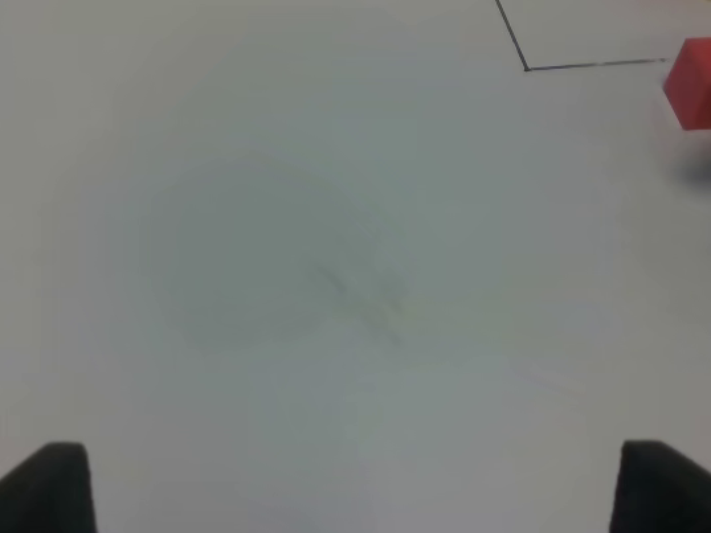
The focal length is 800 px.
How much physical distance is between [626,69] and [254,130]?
0.848ft

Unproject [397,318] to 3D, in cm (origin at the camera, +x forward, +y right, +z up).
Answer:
(41.4, 2.2, -2.7)

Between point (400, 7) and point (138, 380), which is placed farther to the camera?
point (400, 7)

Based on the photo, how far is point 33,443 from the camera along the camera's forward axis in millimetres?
355

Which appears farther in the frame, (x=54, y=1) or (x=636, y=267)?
(x=54, y=1)

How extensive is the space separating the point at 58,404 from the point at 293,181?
6.98 inches

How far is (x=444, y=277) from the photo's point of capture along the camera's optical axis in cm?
43.3

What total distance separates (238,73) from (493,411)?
0.267 meters

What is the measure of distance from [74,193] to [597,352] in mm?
291

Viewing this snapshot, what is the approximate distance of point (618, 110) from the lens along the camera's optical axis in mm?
527

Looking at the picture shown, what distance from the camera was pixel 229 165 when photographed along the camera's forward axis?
0.463 m

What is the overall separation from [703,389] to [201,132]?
308mm

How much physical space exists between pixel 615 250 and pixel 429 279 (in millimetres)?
110

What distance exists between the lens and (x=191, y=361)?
0.387 meters

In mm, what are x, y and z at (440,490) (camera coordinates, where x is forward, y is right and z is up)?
(362, 38, -101)

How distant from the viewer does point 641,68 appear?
0.554 metres

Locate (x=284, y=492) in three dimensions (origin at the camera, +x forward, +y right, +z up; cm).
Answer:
(35.4, -3.2, -10.0)

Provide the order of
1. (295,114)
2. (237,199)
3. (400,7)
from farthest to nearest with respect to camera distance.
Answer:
1. (400,7)
2. (295,114)
3. (237,199)

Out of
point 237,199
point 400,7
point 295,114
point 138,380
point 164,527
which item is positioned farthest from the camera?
point 400,7

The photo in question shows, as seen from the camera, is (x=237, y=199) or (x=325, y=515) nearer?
(x=325, y=515)

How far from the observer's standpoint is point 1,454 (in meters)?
0.351

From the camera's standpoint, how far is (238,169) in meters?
0.462

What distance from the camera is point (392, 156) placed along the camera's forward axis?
482 mm
